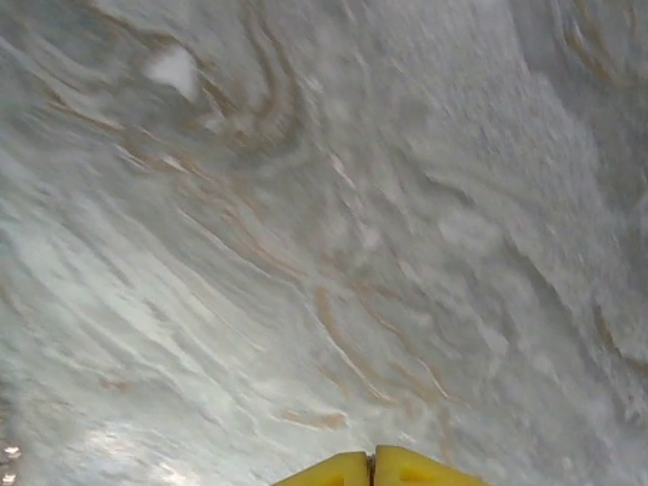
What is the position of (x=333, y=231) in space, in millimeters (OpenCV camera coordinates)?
(4, -4, 216)

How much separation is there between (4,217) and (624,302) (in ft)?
0.807

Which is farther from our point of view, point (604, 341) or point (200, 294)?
point (200, 294)

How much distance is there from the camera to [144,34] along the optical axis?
0.235 m

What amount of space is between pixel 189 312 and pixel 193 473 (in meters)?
0.062

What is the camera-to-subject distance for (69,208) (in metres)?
0.232

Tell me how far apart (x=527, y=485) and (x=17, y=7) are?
27.9 centimetres

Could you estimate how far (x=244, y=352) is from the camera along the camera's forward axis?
216 millimetres

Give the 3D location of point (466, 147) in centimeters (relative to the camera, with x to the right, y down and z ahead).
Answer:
(5.4, -3.7, 21.2)

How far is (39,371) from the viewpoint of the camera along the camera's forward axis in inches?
8.97

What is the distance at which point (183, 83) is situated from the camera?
231 millimetres

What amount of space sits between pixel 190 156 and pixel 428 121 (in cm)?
9.5

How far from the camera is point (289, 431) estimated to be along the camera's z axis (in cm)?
21.1

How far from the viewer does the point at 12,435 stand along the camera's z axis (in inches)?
8.92

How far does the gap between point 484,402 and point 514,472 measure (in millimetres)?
28

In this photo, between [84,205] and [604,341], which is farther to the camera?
[84,205]

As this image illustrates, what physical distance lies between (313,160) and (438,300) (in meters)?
0.073

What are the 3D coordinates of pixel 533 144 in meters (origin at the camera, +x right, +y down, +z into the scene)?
(0.079, -0.037, 0.208)

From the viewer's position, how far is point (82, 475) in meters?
0.221

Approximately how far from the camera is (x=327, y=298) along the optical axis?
21.4 centimetres
